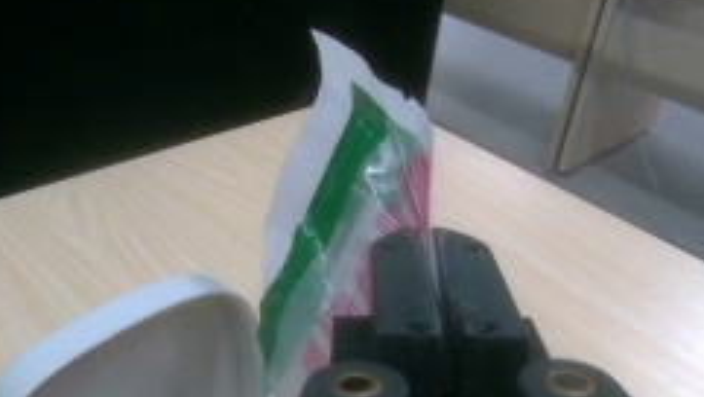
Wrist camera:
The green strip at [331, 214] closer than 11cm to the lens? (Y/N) N
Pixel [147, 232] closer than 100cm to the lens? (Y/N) Y
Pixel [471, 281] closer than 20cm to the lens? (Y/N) Y
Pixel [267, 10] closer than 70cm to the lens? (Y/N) N
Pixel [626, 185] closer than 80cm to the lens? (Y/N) N
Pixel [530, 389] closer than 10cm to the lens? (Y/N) Y
